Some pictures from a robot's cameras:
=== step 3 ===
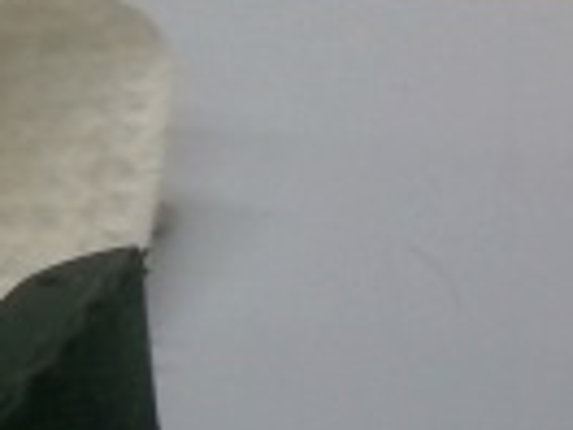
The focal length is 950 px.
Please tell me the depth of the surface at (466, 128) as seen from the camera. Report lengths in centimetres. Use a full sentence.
The distance from the camera to the surface at (466, 128) is 30.5 centimeters.
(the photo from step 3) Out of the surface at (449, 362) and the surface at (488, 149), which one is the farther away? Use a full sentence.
From the camera's viewpoint, the farther of the surface at (449, 362) and the surface at (488, 149) is the surface at (488, 149).
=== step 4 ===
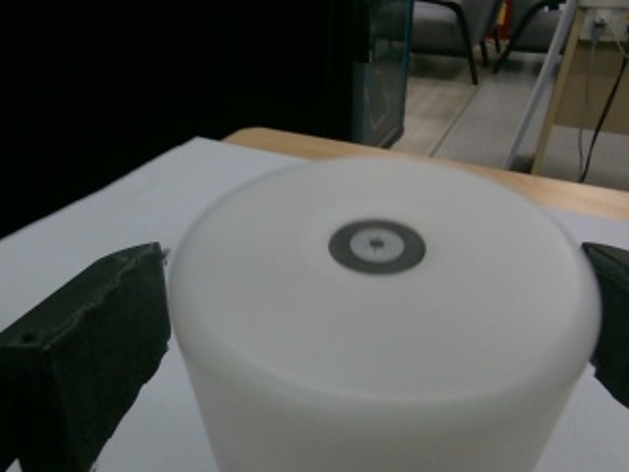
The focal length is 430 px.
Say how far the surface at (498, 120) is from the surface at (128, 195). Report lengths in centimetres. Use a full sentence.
The estimated distance from the surface at (128, 195) to the surface at (498, 120) is 235.0 centimeters.
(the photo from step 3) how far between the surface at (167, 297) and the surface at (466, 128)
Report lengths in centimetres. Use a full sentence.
Measured in 3D, the distance from the surface at (167, 297) to the surface at (466, 128) is 11.9 centimeters.
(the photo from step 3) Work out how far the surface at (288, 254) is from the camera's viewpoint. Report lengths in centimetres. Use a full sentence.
Measured from the camera, the surface at (288, 254) is 25.3 centimeters away.
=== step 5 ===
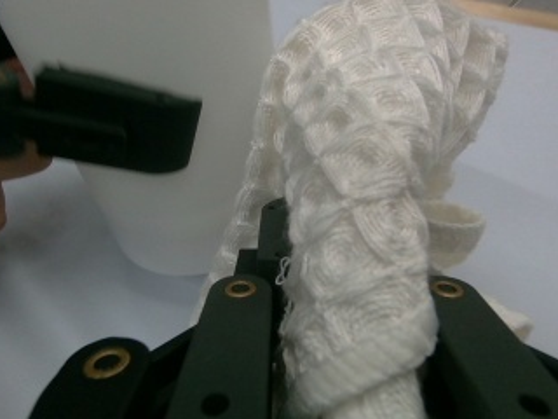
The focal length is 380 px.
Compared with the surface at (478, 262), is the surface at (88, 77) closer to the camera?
Yes
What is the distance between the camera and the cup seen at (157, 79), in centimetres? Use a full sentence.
From the lens, the cup seen at (157, 79) is about 11.2 centimeters away.
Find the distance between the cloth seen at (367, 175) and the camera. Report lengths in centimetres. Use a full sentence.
The camera's distance to the cloth seen at (367, 175) comes out to 6.6 centimeters.
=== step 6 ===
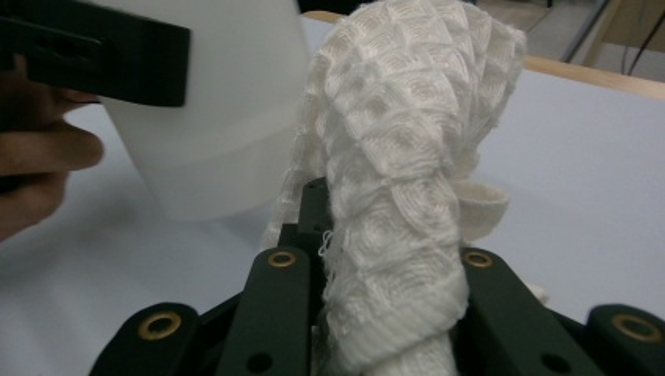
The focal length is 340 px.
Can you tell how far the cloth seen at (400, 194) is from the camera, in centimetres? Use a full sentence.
The camera's distance to the cloth seen at (400, 194) comes out to 6.3 centimeters.
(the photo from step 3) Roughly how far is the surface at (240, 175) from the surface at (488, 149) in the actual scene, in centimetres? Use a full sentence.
Measured in 3D, the distance from the surface at (240, 175) to the surface at (488, 149) is 7.7 centimeters.
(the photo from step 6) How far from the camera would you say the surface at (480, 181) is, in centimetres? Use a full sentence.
The camera depth at the surface at (480, 181) is 23.6 centimeters.
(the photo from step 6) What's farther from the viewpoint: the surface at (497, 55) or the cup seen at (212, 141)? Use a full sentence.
Of the pair the surface at (497, 55) and the cup seen at (212, 141), the one farther out is the cup seen at (212, 141).
